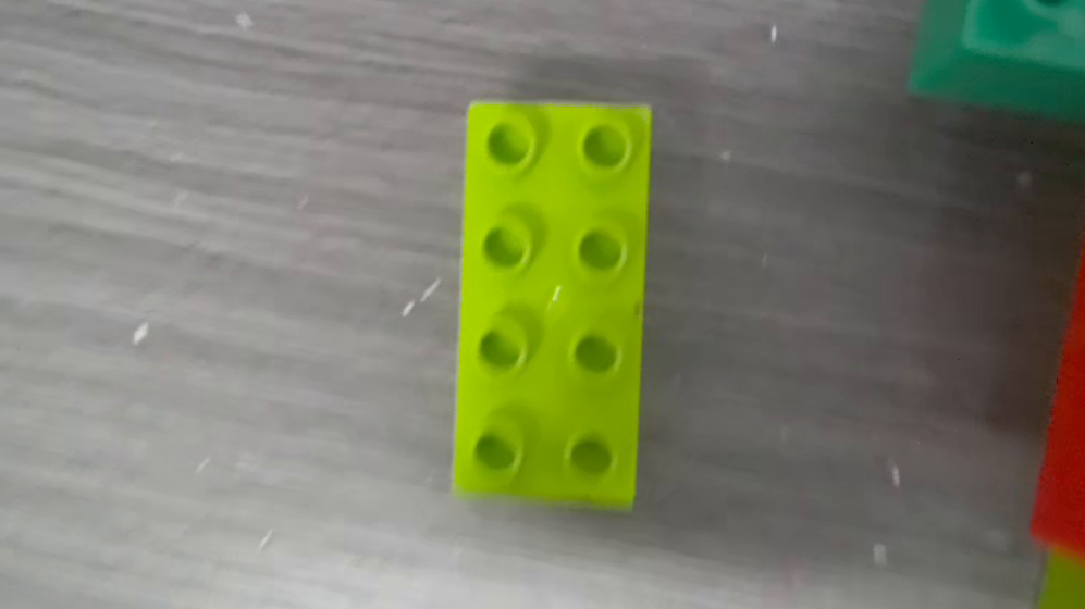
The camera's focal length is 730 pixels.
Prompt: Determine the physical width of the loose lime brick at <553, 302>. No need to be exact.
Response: Around 0.03 meters, I'd say.

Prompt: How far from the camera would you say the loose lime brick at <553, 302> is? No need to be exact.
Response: Somewhere near 0.13 meters.

